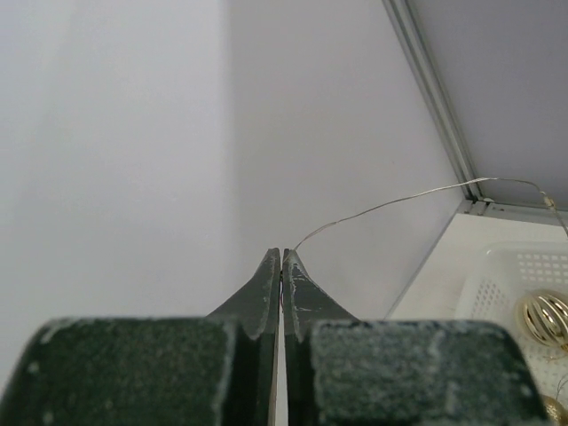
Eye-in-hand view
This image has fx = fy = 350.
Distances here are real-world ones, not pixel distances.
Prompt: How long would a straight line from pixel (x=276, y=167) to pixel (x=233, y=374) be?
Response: 47.5 cm

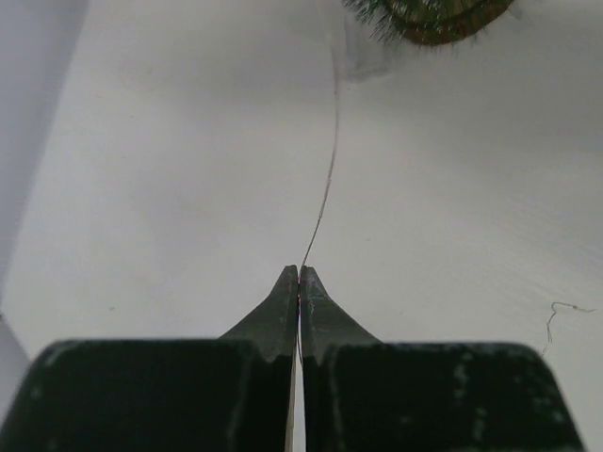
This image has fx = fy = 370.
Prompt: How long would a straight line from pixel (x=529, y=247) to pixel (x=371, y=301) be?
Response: 11.1 cm

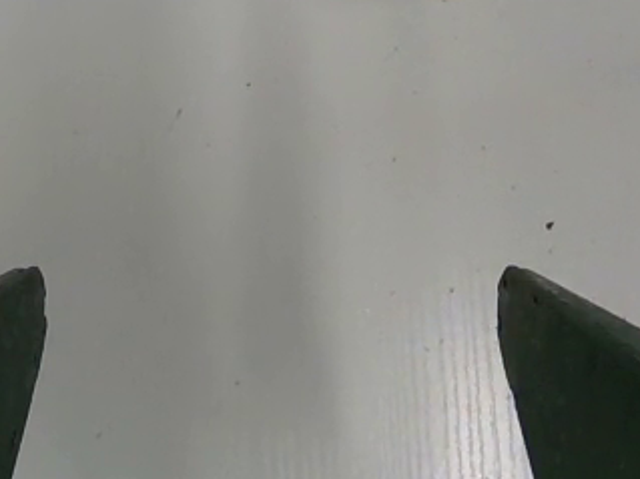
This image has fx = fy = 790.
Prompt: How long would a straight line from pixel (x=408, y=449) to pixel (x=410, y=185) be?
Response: 10.7 cm

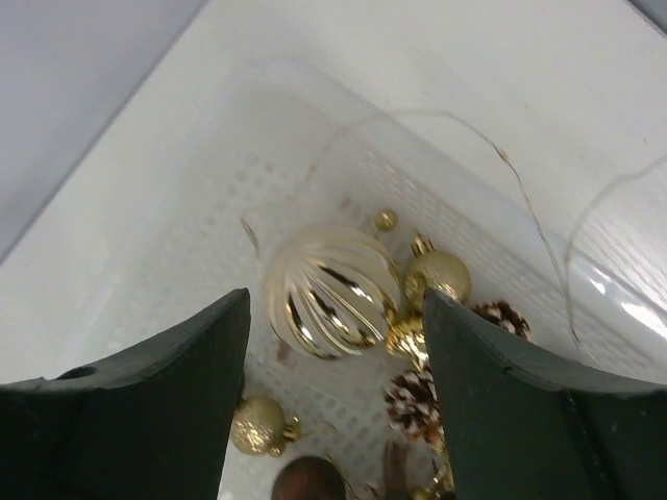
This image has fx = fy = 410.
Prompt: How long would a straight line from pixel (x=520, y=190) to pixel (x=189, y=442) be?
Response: 21.4 cm

